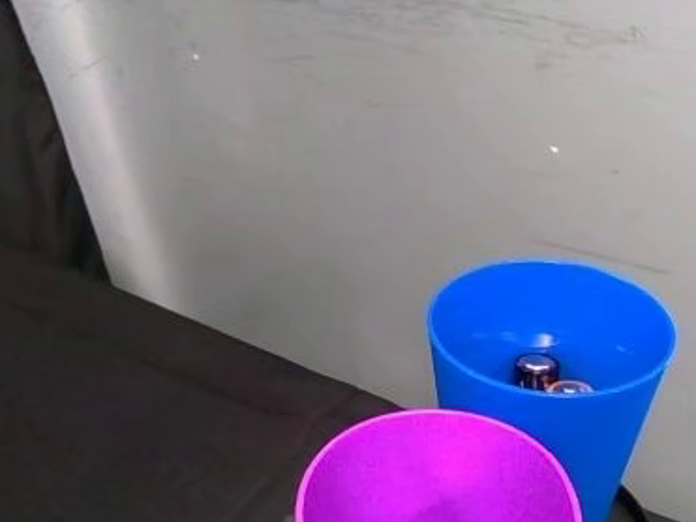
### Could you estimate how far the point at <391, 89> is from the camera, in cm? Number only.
67.7

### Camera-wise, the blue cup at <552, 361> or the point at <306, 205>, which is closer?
blue cup at <552, 361>

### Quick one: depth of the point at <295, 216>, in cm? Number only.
83.4

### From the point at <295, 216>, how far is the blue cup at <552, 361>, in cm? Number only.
63.3

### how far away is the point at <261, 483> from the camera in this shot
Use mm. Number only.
378

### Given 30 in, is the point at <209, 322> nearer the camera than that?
nope

